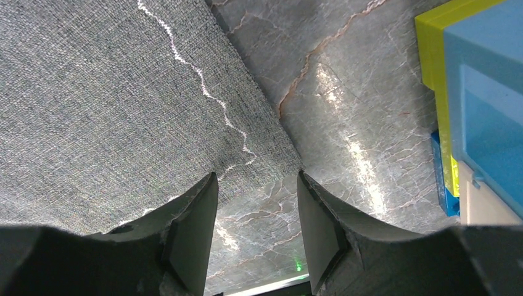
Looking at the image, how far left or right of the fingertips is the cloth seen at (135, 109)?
6.1cm left, more or less.
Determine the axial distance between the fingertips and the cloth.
About 1.8cm.
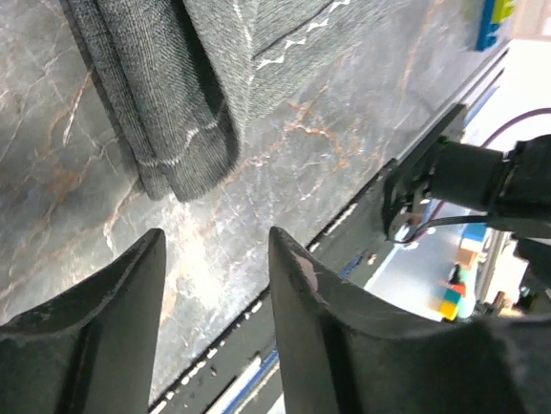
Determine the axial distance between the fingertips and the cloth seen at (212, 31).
About 3.8cm.
